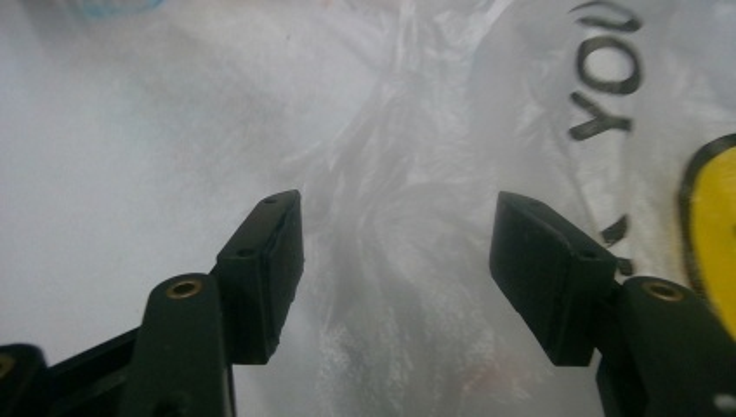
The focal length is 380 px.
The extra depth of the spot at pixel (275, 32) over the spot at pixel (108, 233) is 2.5in.
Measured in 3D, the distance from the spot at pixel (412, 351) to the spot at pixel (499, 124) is 4.2in.
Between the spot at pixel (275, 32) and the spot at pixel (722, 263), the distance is 8.8in.
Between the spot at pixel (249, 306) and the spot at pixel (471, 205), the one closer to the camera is the spot at pixel (249, 306).
